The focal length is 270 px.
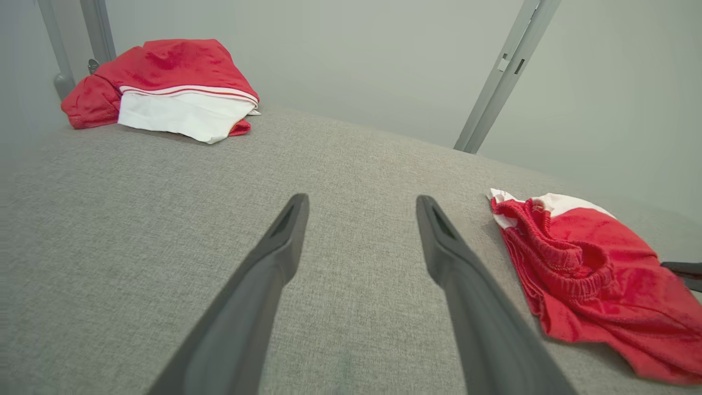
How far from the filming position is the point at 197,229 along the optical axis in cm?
20.4

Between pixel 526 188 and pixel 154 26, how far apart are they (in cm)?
87.8

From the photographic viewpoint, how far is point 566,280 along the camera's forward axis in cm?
19.5

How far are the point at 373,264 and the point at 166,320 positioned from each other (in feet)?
0.46

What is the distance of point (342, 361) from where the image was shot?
0.518 feet

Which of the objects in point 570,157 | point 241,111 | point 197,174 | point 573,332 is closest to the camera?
point 573,332

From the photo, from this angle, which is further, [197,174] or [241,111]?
[241,111]

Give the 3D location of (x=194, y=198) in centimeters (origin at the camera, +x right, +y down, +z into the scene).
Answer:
(-13.2, 0.8, 22.7)

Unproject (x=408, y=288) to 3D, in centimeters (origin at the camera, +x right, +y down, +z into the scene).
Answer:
(4.5, 7.5, 20.1)

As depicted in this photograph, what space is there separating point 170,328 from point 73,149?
23.0 cm

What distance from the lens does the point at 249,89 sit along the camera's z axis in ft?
1.29

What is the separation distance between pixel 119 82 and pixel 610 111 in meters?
1.00

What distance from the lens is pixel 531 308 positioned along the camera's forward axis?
0.21 metres

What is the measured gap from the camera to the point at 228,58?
404 mm

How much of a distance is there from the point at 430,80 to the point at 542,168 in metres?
0.42

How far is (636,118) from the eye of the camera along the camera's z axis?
0.65m

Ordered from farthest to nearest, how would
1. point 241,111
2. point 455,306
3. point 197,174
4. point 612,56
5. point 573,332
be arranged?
point 612,56 → point 241,111 → point 197,174 → point 573,332 → point 455,306

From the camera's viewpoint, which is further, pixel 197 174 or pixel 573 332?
pixel 197 174

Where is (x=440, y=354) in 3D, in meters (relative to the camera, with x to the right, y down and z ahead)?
(0.060, 0.108, 0.171)

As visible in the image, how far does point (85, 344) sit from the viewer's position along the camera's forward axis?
13.7 centimetres

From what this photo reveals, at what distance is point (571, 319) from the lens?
7.50 inches

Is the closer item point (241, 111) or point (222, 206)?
point (222, 206)

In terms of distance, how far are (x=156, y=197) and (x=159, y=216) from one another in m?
0.03
